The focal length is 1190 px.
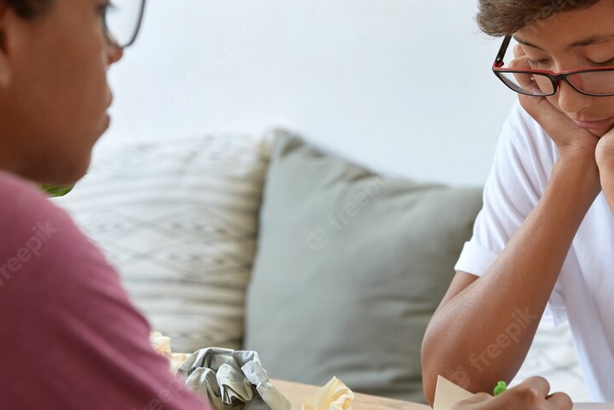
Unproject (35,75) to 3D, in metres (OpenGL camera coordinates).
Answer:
(-0.20, 0.09, -0.89)

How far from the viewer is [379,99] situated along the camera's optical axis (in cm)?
287

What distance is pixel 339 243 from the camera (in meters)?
2.68

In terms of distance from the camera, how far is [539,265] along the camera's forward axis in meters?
1.56

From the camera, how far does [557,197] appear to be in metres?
1.57

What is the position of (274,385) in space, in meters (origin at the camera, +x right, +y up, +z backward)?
(-0.04, -0.25, -1.67)

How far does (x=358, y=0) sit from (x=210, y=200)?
601 millimetres

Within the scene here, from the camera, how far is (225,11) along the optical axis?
10.2ft

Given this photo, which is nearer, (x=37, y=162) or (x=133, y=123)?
(x=37, y=162)

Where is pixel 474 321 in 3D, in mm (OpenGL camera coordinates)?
(224, -156, -1573)

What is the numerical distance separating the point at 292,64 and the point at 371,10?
0.27 m

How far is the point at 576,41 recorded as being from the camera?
1.42m

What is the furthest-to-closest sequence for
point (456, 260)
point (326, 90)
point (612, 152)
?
point (326, 90)
point (456, 260)
point (612, 152)

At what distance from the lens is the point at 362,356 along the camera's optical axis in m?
2.56

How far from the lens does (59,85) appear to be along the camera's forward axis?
2.98ft

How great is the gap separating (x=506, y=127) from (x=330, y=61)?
122 centimetres

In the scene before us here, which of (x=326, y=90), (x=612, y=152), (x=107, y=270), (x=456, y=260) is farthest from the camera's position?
(x=326, y=90)

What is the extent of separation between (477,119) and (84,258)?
201cm

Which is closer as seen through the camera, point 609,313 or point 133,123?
point 609,313

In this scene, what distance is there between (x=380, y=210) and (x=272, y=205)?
0.31 m

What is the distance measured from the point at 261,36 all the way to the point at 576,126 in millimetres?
1570

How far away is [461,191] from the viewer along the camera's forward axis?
2578 millimetres

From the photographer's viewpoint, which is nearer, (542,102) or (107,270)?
(107,270)
